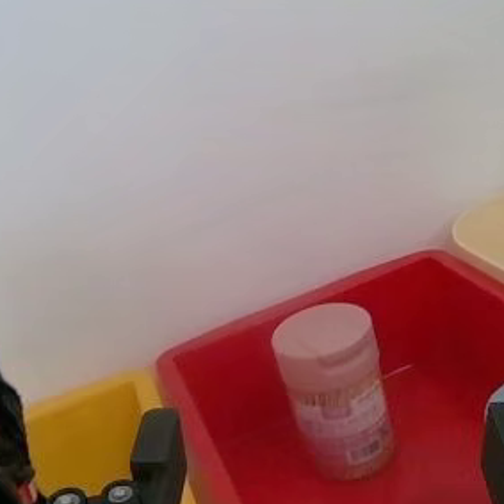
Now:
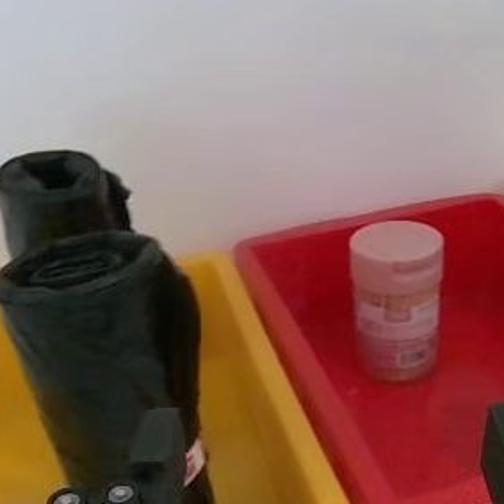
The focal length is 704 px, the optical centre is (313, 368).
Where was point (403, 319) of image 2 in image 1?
[343, 415]
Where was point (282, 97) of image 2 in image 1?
[176, 196]
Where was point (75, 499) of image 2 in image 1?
on the gripper
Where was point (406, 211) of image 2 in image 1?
[339, 287]
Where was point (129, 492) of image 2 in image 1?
on the gripper
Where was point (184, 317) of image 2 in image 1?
out of view
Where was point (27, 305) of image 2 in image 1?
out of view
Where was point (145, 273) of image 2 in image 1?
out of view
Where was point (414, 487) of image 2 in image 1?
out of view
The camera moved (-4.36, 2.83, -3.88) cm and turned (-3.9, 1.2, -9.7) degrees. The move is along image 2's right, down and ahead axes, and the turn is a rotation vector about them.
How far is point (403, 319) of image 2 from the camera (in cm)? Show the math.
In image 1: (343, 415)
Lens distortion: small
Corrected for the turn = (343, 415) rotated by (3.9, -1.2, 9.7) degrees = (324, 370)
Disparity in x = 324 − 403 = -79 px
Pixels from centre = 324 − 313 = 11 px
Depth = (focal length × move right − pixels from centre × move ahead) ÷ disparity = (704 × (-4.36) − 11 × (-3.88)) ÷ (-79) = (-3069.44 − (-42.68)) ÷ (-79) = -3026.76 ÷ (-79) = 38.3 cm
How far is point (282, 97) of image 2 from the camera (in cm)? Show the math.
In image 1: (176, 196)
Lens distortion: small
Corrected for the turn = (176, 196) rotated by (3.9, -1.2, 9.7) degrees = (194, 121)
Disparity in x = 194 − 282 = -88 px
Pixels from centre = 194 − 313 = -119 px
Depth = (focal length × move right − pixels from centre × move ahead) ÷ disparity = (704 × (-4.36) − (-119) × (-3.88)) ÷ (-88) = (-3069.44 − 461.72) ÷ (-88) = -3531.16 ÷ (-88) = 40.1 cm
